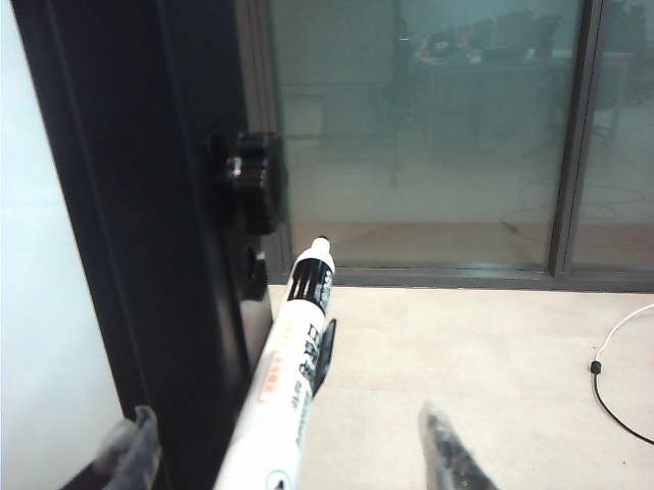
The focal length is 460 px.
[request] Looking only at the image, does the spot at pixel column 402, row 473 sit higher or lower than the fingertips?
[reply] Lower.
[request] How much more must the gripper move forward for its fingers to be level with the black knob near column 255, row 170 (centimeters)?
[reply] 2.0 cm.
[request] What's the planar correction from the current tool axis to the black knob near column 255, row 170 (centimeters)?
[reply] 0.6 cm to the left / 4.8 cm up.
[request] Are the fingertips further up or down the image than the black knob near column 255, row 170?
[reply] Down.
